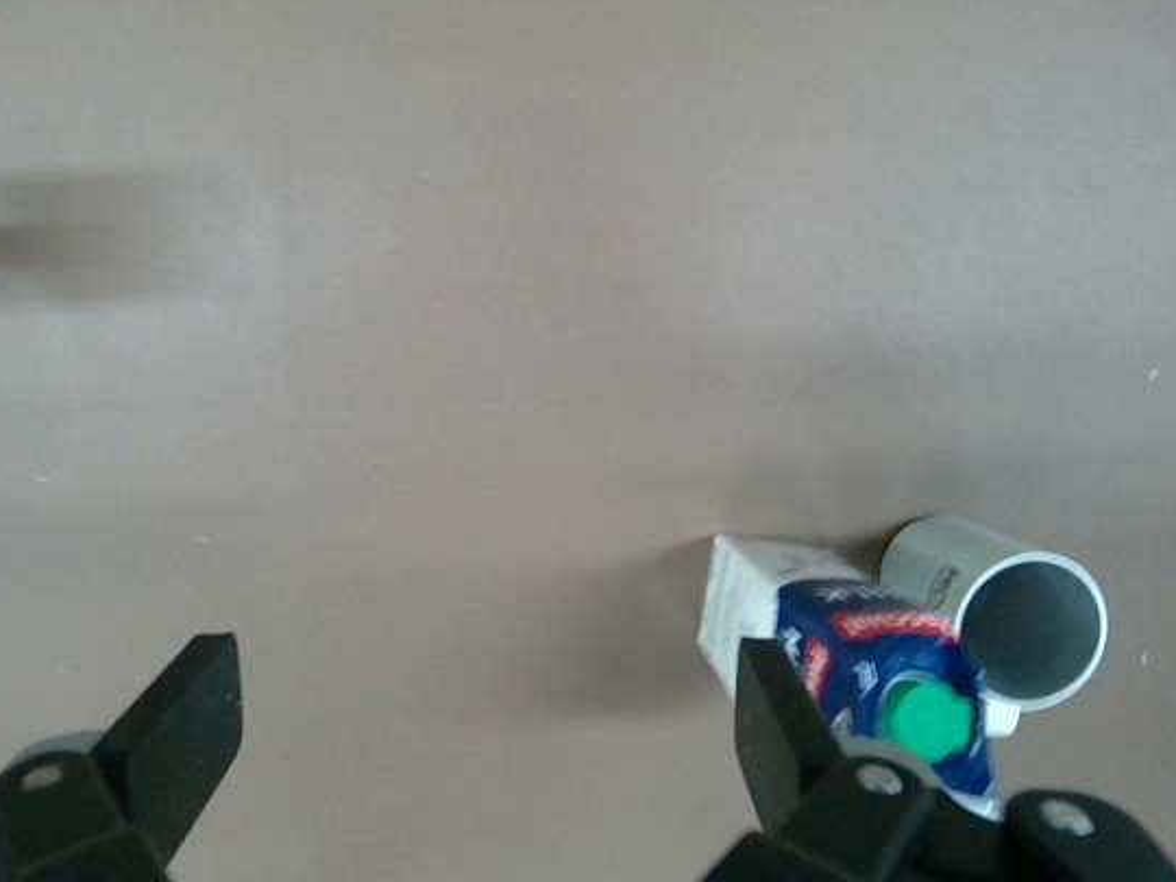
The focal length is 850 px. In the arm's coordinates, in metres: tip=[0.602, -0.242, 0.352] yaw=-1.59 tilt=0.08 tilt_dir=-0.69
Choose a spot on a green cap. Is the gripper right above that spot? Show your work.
Green cap: pixel (928, 717)
Spot straight below the gripper: (497, 454)
Gap right in the picture: about 0.169 m
Gap up in the picture: about -0.084 m
Picture right, in the arm's axes = (cos(yaw), sin(yaw)) = (cos(-1.59), sin(-1.59)) = (-0.019, -1.000)
Picture up, in the arm's axes = (-sin(yaw), cos(yaw)) = (1.000, -0.019)
Move = gap right * picture right + gap up * picture up = 0.169 * (-0.019, -1.000) + (-0.084) * (1.000, -0.019) = (-0.087, -0.167) m
Goal = tip + move = (0.602, -0.242) + (-0.087, -0.167) = (0.515, -0.409) m
Distance to move = sqrt((-0.087)^2 + (-0.167)^2) = 0.188 m
Lined up (within 0.02 m)? 0.188 >= 0.02, so no
